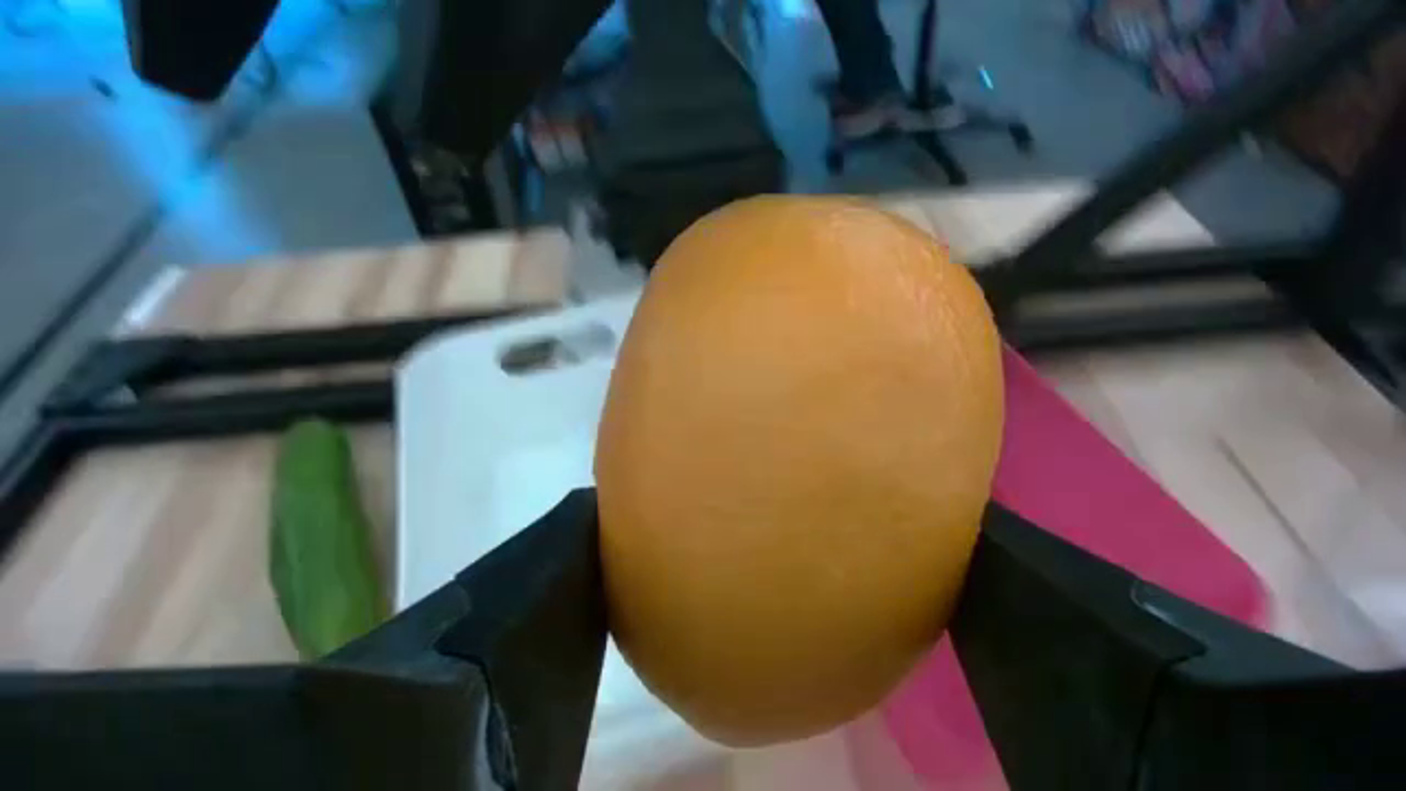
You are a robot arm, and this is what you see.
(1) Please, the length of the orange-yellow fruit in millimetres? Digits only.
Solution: 71
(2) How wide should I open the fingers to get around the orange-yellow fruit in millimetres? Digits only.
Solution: 47
